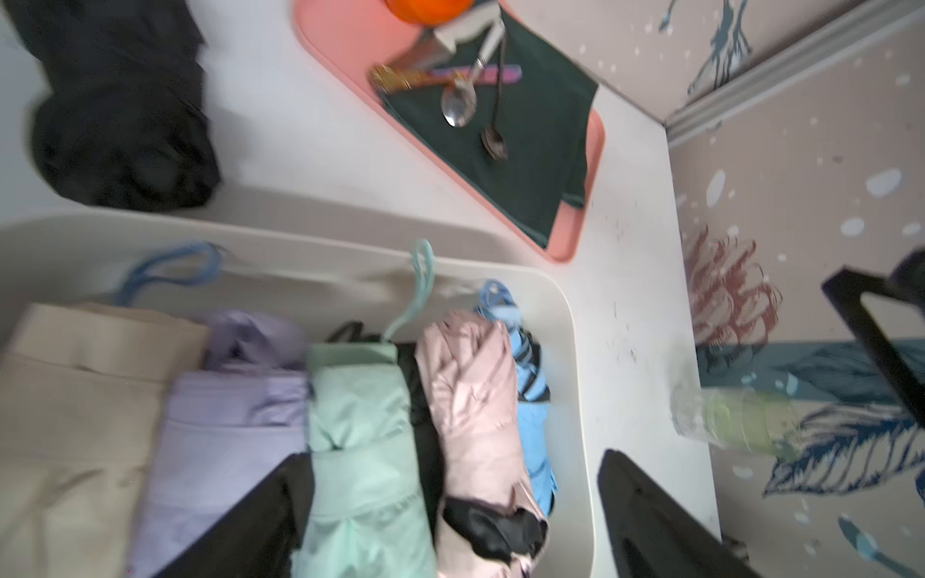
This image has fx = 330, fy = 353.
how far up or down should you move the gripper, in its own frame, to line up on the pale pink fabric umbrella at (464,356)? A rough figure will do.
Shift 4 cm down.
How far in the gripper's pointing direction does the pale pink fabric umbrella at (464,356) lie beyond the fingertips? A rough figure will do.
Close to 9 cm.
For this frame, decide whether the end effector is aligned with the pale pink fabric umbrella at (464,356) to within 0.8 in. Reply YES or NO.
NO
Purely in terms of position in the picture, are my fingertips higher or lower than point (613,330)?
In the picture, the fingertips appear lower than point (613,330).
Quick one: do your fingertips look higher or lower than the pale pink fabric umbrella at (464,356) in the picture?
In the picture, the fingertips appear lower than the pale pink fabric umbrella at (464,356).
